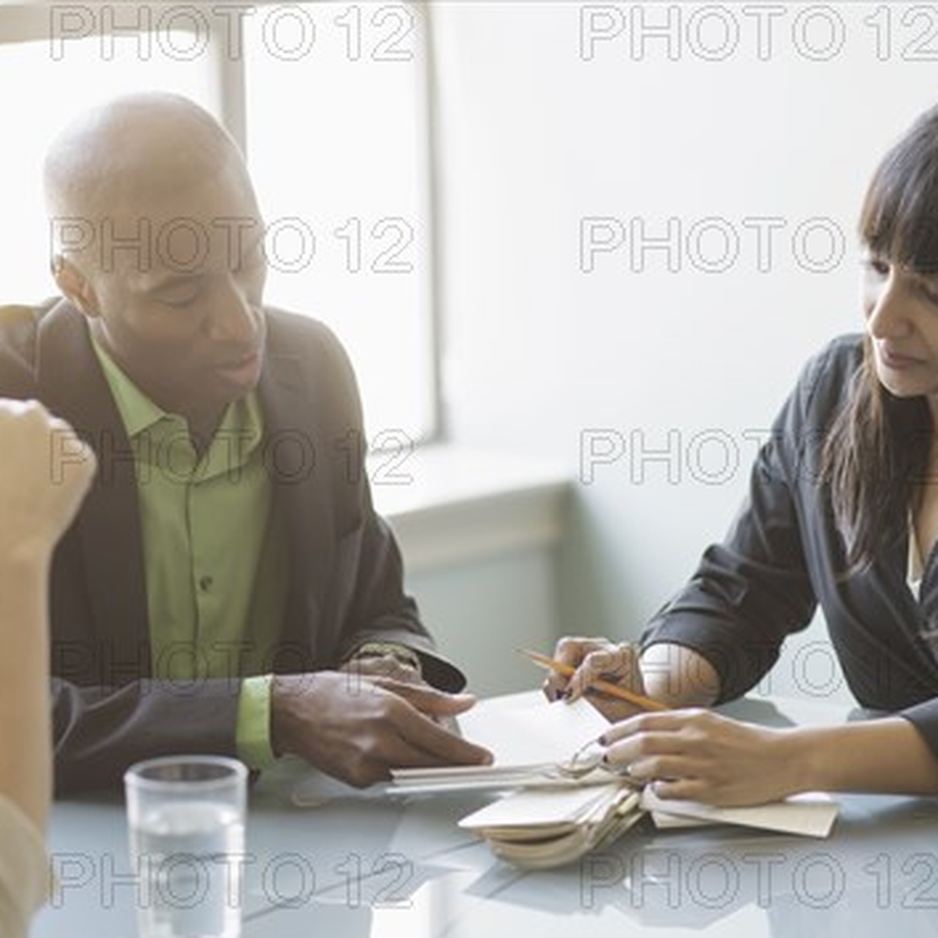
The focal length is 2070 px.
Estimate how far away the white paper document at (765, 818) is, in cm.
173.5
